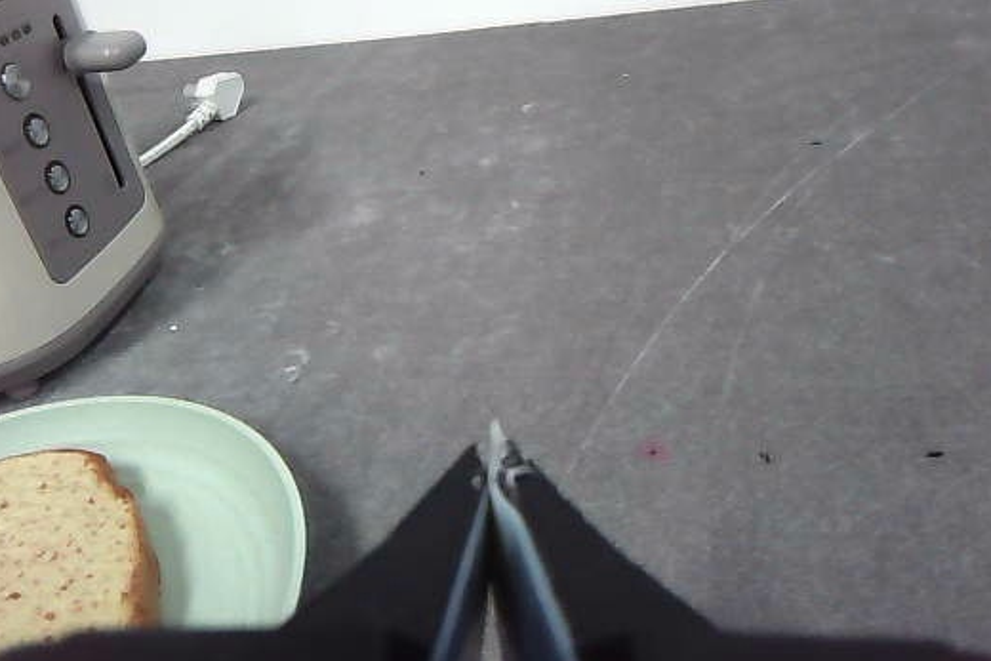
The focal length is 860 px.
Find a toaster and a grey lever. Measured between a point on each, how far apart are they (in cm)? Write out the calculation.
Toaster: at (14, 218), depth ~ 34.2 cm
Grey lever: at (90, 50), depth ~ 36.4 cm
Difference across the image ~ 7.6 cm
Depth difference = 36.4 - 34.2 = 2.2 cm
Distance = sqrt(difference across the image**2 + depth difference**2) = sqrt(7.6**2 + 2.2**2) = 7.9 cm
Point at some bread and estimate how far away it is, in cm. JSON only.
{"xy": [23, 549], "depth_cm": 27.0}
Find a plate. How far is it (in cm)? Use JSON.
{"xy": [214, 488], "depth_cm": 30.2}
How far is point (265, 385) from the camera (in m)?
0.363
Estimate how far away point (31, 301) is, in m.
0.355
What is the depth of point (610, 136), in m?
0.529
